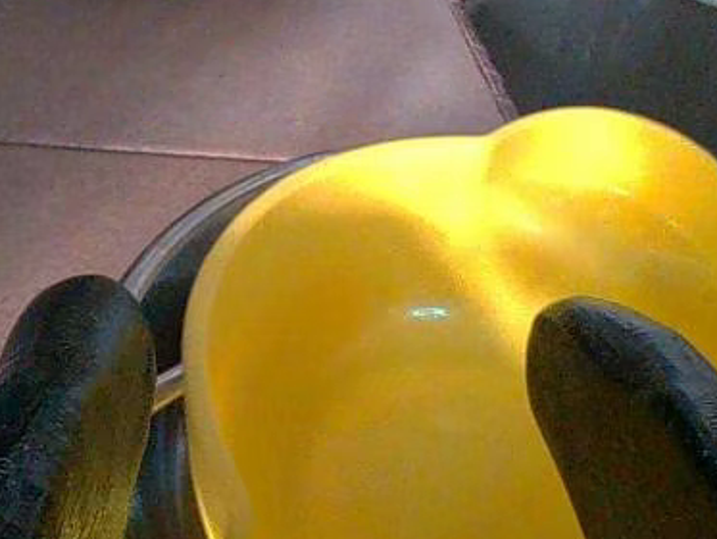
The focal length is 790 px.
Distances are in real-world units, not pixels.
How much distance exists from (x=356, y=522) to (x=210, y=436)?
0.191 feet

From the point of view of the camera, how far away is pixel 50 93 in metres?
0.246

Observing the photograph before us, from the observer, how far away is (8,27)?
10.46 inches

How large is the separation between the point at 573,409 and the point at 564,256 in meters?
0.081

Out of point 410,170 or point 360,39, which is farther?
point 360,39

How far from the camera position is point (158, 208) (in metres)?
0.218

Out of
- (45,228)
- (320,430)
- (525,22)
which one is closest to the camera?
(320,430)

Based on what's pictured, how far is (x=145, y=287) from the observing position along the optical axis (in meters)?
0.148

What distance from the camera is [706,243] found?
0.164m

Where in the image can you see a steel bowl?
[164, 256]

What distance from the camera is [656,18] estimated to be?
43.5cm

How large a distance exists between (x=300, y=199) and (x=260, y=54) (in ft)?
0.519

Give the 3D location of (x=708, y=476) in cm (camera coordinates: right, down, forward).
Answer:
(3.1, 1.8, 6.9)

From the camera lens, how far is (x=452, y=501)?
152mm

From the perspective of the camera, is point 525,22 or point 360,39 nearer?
point 360,39

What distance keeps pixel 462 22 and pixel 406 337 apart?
206mm

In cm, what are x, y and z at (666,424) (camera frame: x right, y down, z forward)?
(2.9, 1.5, 7.6)

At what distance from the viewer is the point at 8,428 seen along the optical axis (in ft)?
0.218
